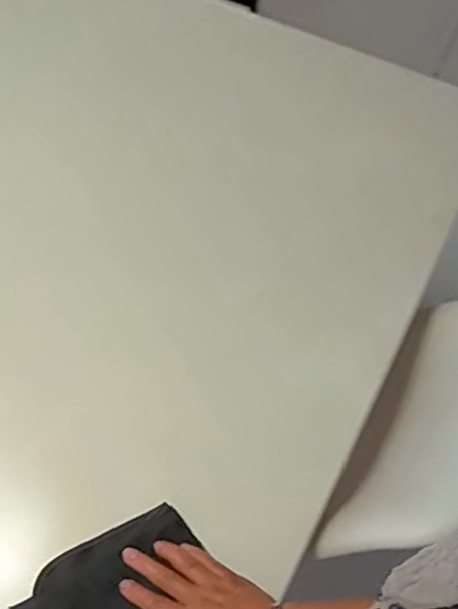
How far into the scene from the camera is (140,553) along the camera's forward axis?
57.0cm

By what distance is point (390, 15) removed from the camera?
165.1 centimetres

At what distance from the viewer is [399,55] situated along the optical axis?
1705mm

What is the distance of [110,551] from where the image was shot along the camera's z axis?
0.594m

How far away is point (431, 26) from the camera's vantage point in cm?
163.2
